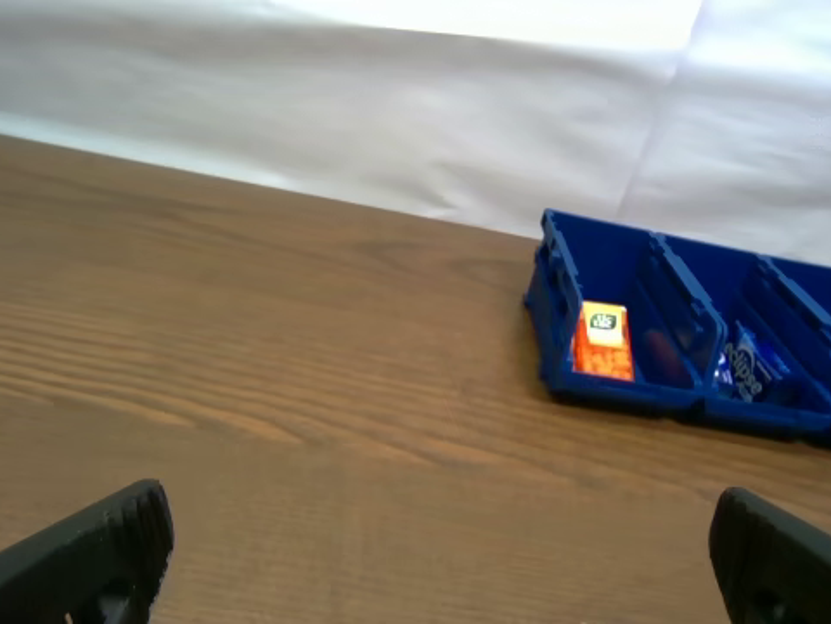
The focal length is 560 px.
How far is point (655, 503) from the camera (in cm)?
33.1
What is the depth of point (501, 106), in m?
0.54
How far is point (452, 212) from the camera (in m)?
0.60
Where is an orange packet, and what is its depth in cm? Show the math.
Pixel: (601, 352)
Edges: (573, 341), (629, 341)
Span in the image = 629 - 573 = 56 px
True span ≈ 3.9 cm
Depth = focal length * true span / span in the image = 560 * 3.9 / 56 = 39.0 cm
